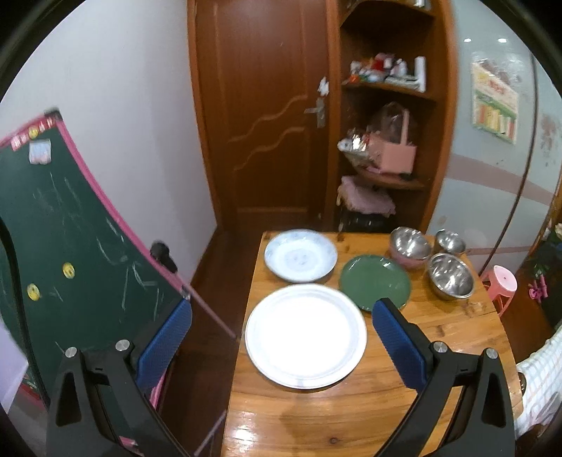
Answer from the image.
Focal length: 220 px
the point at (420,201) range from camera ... 844 mm
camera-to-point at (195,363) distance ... 916 mm
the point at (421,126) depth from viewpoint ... 730 mm
